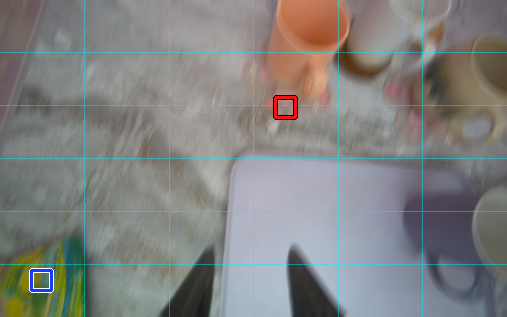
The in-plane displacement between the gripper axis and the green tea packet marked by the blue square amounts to 24 centimeters to the left and 12 centimeters down.
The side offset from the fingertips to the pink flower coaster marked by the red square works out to 6 centimeters to the right.
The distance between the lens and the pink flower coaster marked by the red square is 29 centimeters.
